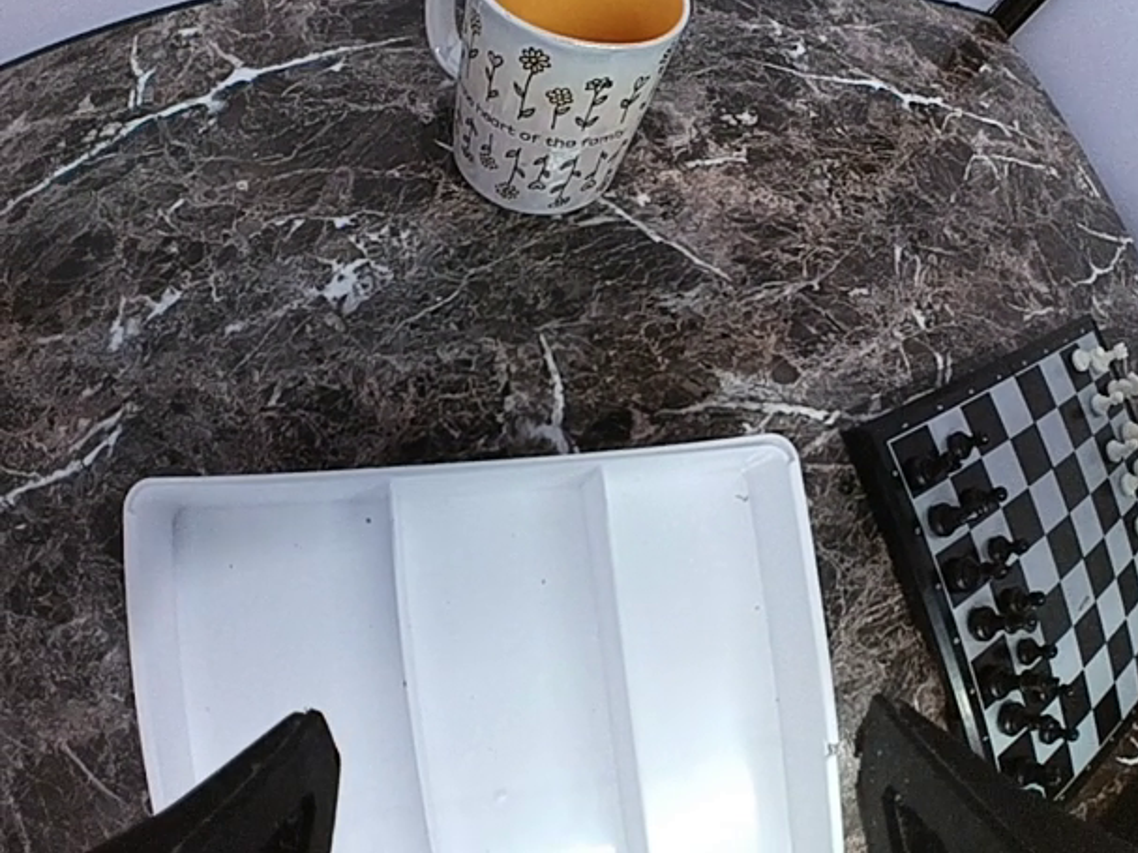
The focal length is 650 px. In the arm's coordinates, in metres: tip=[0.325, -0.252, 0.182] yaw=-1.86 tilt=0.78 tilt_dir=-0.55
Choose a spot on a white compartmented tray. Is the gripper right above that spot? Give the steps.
White compartmented tray: at (559, 657)
Spot straight below the gripper: (497, 674)
Error right in the picture: about 0.025 m
Error up in the picture: about 0.007 m
Picture right, in the arm's axes = (cos(yaw), sin(yaw)) = (cos(-1.86), sin(-1.86)) = (-0.285, -0.958)
Picture up, in the arm's axes = (-sin(yaw), cos(yaw)) = (0.958, -0.285)
Move = error right * picture right + error up * picture up = 0.025 * (-0.285, -0.958) + 0.007 * (0.958, -0.285) = (0.000, -0.026) m
Target = tip + move = (0.325, -0.252) + (0.000, -0.026) = (0.325, -0.278) m
Length of the move = sqrt(0.000^2 + (-0.026)^2) = 0.026 m
Lined up (within 0.02 m)? 0.026 >= 0.02, so no
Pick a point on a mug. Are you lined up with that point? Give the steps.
Mug: at (555, 62)
Spot straight below the gripper: (497, 674)
Error right in the picture: about 0.002 m
Error up in the picture: about 0.209 m
Picture right, in the arm's axes = (cos(yaw), sin(yaw)) = (cos(-1.86), sin(-1.86)) = (-0.285, -0.958)
Picture up, in the arm's axes = (-sin(yaw), cos(yaw)) = (0.958, -0.285)
Move = error right * picture right + error up * picture up = 0.002 * (-0.285, -0.958) + 0.209 * (0.958, -0.285) = (0.200, -0.061) m
Target = tip + move = (0.325, -0.252) + (0.200, -0.061) = (0.525, -0.313) m
Length of the move = sqrt(0.200^2 + (-0.061)^2) = 0.209 m
Lined up (within 0.02 m)? 0.209 >= 0.02, so no
